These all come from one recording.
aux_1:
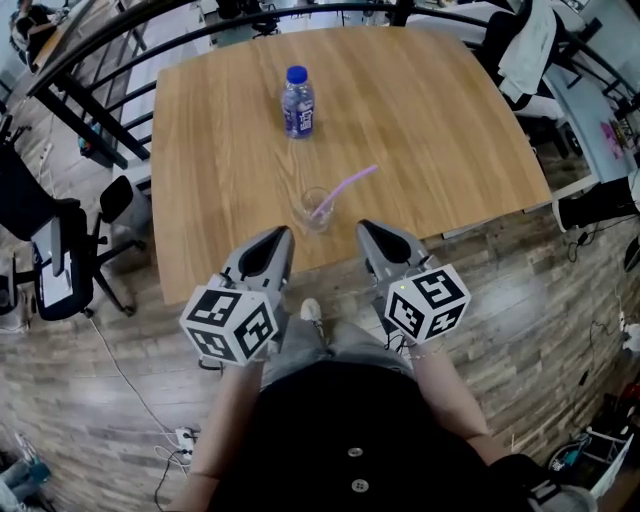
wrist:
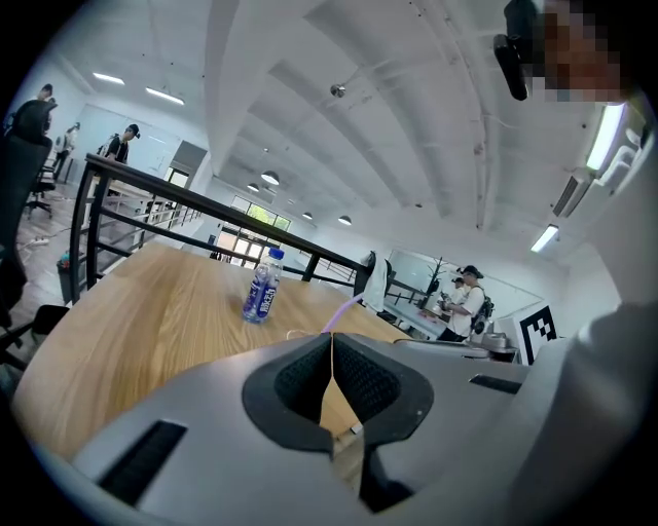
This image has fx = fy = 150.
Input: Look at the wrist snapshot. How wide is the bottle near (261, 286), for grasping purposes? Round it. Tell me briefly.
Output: Around 7 centimetres, I'd say.
